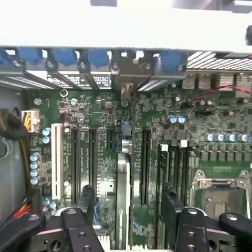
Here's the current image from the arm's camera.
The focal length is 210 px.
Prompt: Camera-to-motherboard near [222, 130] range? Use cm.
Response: 25.0

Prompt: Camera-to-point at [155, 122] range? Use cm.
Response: 24.4

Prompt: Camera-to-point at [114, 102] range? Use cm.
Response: 23.9

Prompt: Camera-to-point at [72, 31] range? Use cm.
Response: 8.6

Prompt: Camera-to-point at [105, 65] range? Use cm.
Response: 12.6

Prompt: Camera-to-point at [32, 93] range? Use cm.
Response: 23.0

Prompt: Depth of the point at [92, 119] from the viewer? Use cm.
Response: 23.9

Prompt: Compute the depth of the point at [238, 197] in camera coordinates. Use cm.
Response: 25.6

